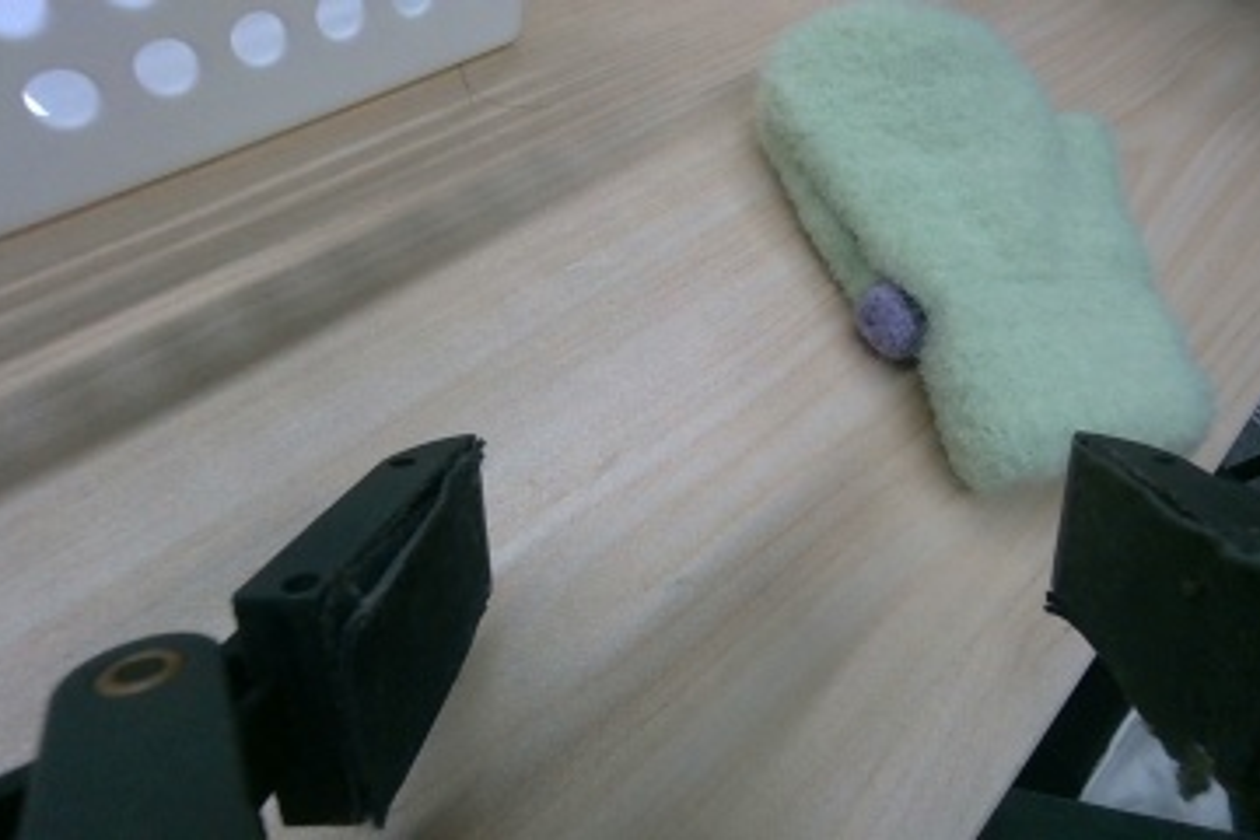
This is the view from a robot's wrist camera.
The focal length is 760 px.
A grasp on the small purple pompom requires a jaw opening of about 1.5 cm.
